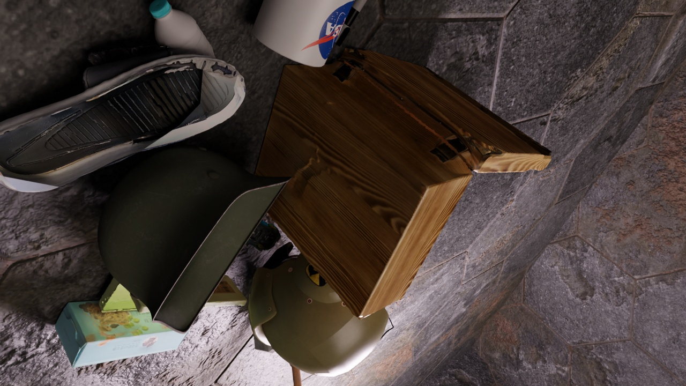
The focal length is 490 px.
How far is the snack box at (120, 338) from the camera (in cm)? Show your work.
Edges: (66, 353), (186, 332)
True size: about 18.0 cm
Apparent size = sqrt((186 - 66)^2 + (353 - 332)^2) = 122 px
Distance = focal length * true size / apparent size = 490 * 18.0 / 122 = 72.3 cm
